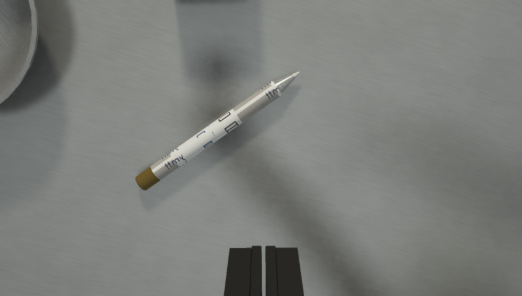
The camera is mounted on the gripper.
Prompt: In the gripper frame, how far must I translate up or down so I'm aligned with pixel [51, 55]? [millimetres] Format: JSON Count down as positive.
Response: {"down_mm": -25}

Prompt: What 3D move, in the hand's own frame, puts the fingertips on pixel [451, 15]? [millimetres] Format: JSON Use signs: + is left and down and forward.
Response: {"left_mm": -145, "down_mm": -51, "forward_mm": 268}

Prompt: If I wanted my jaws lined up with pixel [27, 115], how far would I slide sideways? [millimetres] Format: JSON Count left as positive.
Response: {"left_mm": 172}

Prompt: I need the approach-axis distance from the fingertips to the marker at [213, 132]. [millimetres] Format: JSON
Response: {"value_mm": 224}

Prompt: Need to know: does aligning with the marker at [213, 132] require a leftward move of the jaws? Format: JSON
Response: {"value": true}

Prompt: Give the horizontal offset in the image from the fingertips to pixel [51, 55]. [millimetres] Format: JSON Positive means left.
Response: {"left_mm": 152}

